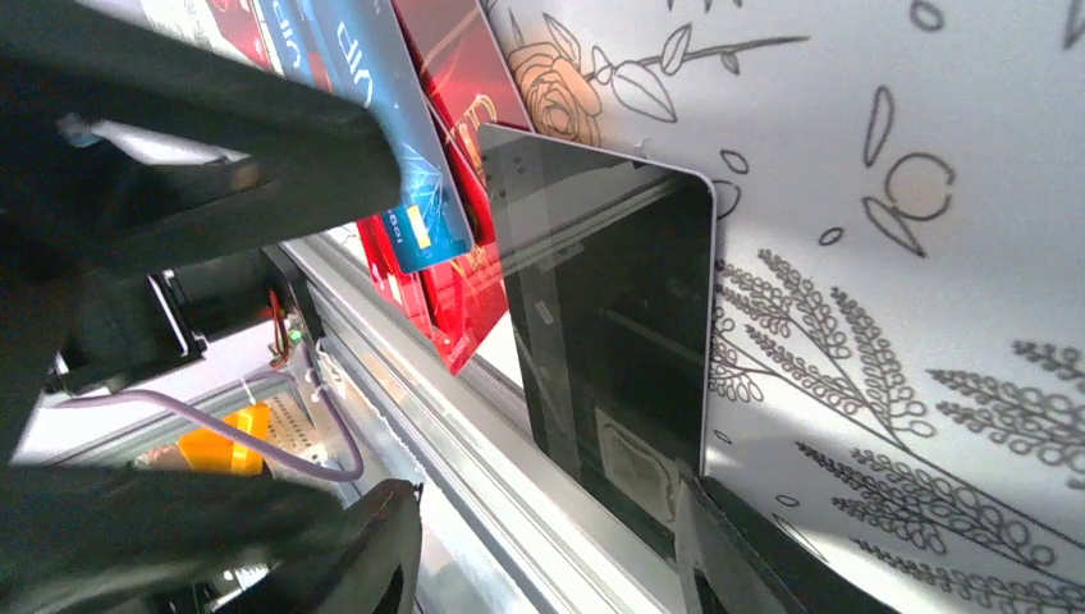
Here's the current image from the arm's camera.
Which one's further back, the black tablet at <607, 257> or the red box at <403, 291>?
It would be the red box.
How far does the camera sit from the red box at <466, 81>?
The depth is 10.2 cm.
